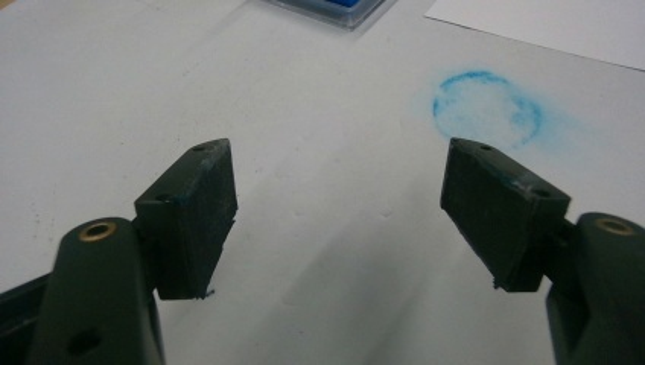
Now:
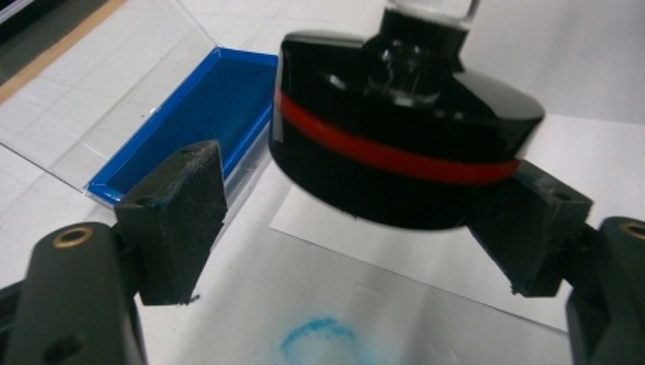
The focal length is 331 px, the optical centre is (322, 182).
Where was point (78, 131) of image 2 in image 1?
out of view
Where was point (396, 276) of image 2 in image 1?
[546, 49]
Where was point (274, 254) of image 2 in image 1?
[429, 32]
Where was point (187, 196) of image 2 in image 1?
on the gripper
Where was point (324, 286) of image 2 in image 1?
[478, 53]
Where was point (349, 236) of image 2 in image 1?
[501, 24]
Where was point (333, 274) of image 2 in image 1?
[487, 46]
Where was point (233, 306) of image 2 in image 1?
[393, 61]
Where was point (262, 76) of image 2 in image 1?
out of view
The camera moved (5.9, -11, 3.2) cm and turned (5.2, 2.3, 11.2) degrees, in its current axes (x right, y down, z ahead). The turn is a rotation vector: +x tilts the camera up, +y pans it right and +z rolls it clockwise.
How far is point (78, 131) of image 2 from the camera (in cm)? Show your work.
Same point in image 1: out of view, so can't triangulate
Depth ≈ 25.9 cm
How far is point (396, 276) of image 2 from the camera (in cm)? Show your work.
Same point in image 1: (546, 49)
Lens distortion: small
With the camera's turn undone = (546, 49) rotated by (-5.2, -2.3, -11.2) degrees = (494, 49)
Shift in y = 49 - 276 = -227 px
Pixels from centre = 49 - 182 = -133 px
Depth = (focal length * move down - pixels from centre * move ahead) / shift = (331 * (-11) - (-133) * 3.2) / (-227) = (-3641 - (-425.6)) / (-227) = -3215.4 / (-227) = 14.2 cm
